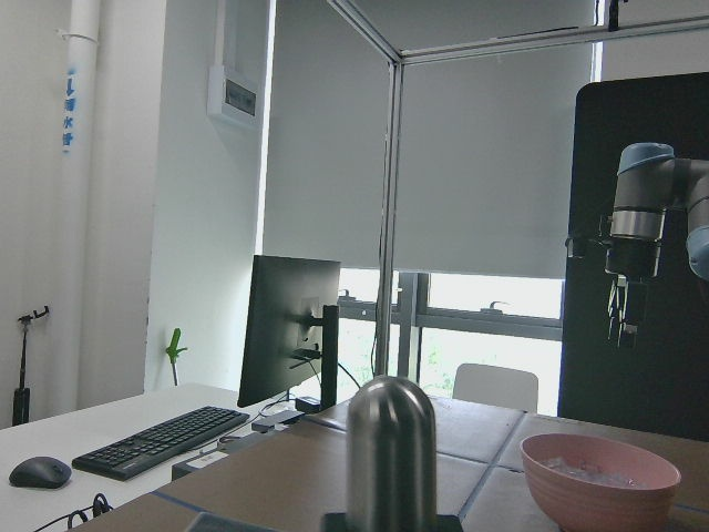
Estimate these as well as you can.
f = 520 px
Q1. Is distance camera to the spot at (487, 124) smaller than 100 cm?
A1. No.

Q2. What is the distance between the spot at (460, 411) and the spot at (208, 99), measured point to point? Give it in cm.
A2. 212 cm.

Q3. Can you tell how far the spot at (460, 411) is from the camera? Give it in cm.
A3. 124 cm.

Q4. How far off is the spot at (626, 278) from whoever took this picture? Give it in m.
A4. 0.82 m.

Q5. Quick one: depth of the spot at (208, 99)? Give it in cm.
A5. 265 cm.

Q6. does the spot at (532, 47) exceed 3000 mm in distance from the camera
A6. No.

